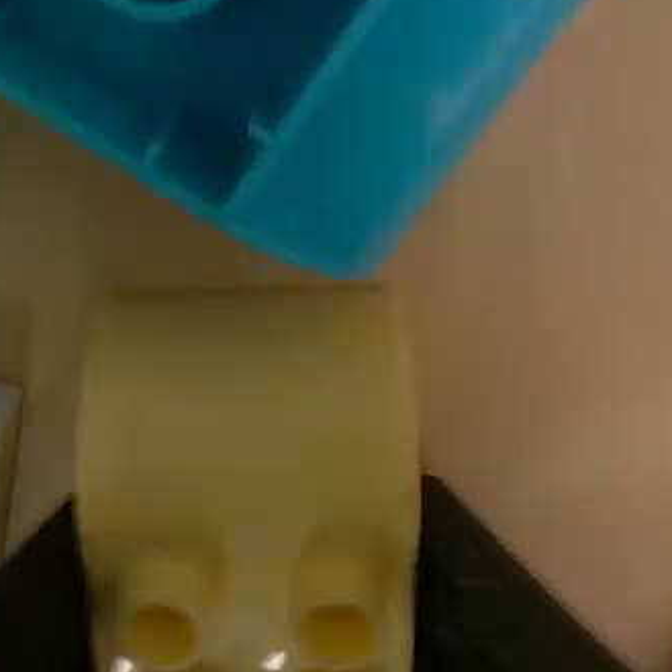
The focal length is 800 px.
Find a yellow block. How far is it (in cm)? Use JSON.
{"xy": [248, 405], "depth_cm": 7.1}
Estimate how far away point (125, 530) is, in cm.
7.0
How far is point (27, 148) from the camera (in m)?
0.082
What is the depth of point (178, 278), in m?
0.086
